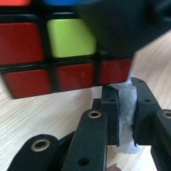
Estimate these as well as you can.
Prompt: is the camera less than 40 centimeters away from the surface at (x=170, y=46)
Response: yes

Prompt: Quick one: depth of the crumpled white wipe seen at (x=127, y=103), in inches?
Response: 3.5 inches

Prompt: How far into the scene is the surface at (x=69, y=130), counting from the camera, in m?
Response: 0.131 meters

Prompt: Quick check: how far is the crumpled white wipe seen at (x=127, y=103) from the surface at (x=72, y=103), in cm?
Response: 6.9 centimeters

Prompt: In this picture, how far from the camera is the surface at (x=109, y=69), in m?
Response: 0.061 meters

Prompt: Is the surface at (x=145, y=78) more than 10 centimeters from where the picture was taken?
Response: yes

